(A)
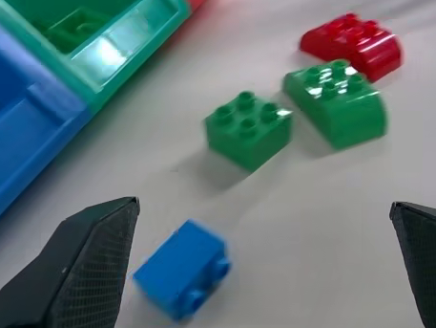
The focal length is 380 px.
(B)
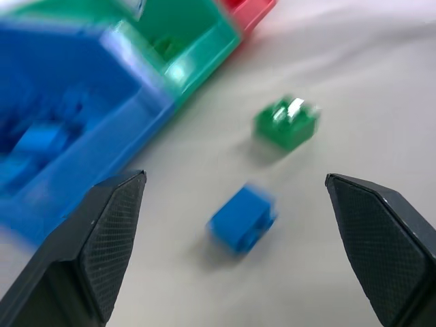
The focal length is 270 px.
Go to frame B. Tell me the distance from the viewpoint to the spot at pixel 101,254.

Roughly 6.5 cm.

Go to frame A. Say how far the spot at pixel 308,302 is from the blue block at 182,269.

Roughly 4.6 cm.

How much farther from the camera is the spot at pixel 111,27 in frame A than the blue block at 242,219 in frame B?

8.5 cm.

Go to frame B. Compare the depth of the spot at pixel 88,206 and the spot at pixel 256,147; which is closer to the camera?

The spot at pixel 88,206.

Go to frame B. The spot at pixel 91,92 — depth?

Roughly 21.2 cm.

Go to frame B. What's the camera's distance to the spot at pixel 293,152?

Roughly 18.9 cm.

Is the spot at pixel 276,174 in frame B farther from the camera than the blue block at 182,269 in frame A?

Yep.

